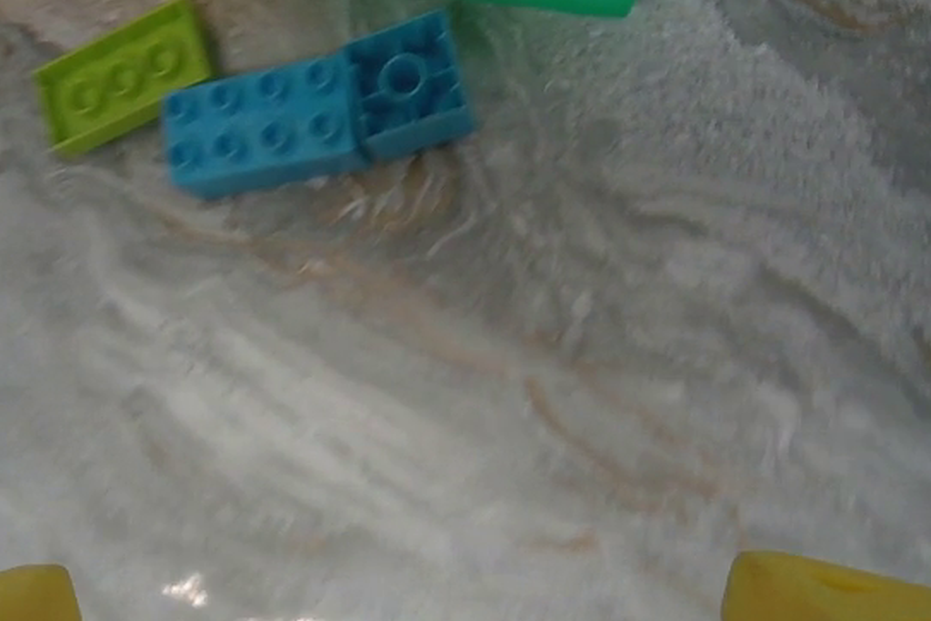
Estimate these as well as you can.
[request] Quick one: is the flat lime brick at (126, 76) under 70 millimetres wide? (Y/N)
[reply] Y
[request] how long the flat lime brick at (126, 76) in real life
(in millimetres)
[reply] 67
[request] If I drew a straight line from the larger blue brick at (259, 127) to the small blue brick at (408, 88), how long would it be? (in millimetres)
[reply] 47
